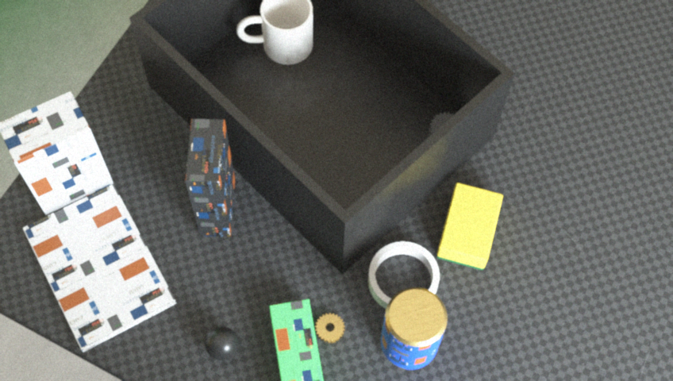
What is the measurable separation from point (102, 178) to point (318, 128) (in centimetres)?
30.6

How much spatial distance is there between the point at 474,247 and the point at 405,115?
23.3 centimetres

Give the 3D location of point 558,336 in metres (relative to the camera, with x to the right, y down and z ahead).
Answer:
(0.287, 0.189, 1.304)

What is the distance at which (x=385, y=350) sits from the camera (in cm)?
126.8

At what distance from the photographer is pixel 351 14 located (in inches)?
58.59

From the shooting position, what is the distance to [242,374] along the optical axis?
1.277 meters

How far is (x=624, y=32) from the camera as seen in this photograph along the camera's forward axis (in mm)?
1507

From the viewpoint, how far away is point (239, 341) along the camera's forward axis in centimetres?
129.5

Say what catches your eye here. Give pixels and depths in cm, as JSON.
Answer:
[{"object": "box", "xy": [55, 152], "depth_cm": 125.2}, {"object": "can", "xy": [413, 328], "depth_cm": 119.1}]

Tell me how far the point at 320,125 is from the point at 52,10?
105.7 cm

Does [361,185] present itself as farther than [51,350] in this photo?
No

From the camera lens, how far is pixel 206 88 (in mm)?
1258

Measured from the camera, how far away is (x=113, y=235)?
1344mm

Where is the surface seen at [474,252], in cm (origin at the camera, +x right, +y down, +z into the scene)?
(17.9, 8.1, 131.2)

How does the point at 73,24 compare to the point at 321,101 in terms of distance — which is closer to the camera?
the point at 321,101

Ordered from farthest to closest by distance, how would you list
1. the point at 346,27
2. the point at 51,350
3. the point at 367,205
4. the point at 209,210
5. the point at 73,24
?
1. the point at 73,24
2. the point at 51,350
3. the point at 346,27
4. the point at 209,210
5. the point at 367,205

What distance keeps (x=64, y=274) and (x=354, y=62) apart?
0.508m

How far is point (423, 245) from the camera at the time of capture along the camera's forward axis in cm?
135.5
